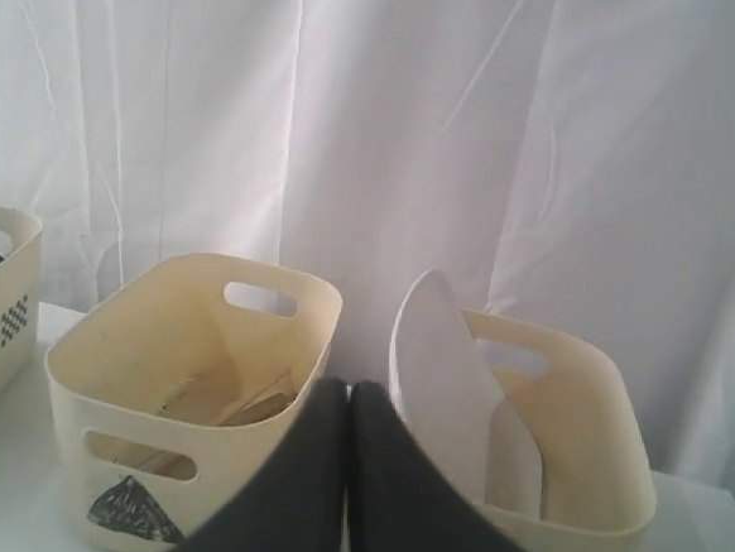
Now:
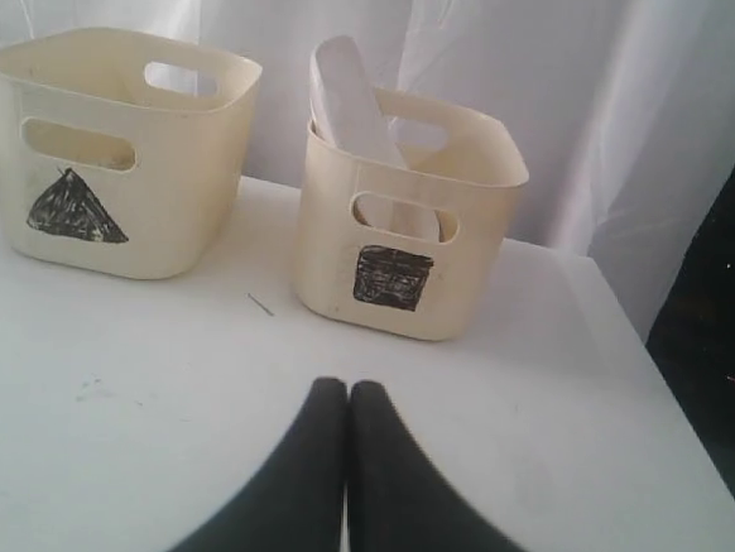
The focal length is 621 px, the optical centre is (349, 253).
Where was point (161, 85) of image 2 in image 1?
[240, 303]
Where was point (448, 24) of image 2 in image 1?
[549, 228]
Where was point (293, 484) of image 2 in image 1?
on the gripper
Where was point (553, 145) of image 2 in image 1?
[677, 351]
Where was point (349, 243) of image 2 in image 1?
out of view
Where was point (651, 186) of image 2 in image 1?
out of view
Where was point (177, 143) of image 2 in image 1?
[242, 453]
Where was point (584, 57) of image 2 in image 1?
[711, 261]
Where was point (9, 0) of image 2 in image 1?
[101, 198]
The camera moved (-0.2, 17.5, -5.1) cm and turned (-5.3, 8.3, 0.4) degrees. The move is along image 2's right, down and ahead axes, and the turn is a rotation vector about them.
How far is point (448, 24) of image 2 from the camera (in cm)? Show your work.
Same point in image 1: (549, 228)
Lens distortion: small
Without the rotation = (549, 228) rotated by (5.3, -8.3, -0.4) degrees = (454, 171)
Parallax in y = 171 - 24 = 147 px
Pixels from centre = 171 - 253 = -82 px
Depth = (focal length * move down - pixels from centre * move ahead) / parallax = (621 * 17.5 - (-82) * (-5.1)) / 147 = (10867.5 - 418.2) / 147 = 10449.3 / 147 = 71.1 cm
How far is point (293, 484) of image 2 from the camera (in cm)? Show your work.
Same point in image 1: it moves with the camera, so can't triangulate
Depth by eye ~ 8.0 cm
